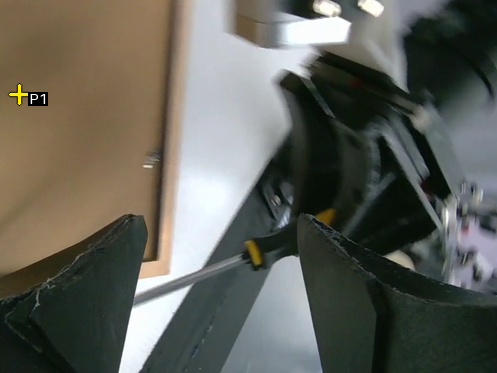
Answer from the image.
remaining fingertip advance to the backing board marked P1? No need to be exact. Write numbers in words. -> thirteen centimetres
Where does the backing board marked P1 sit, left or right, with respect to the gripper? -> left
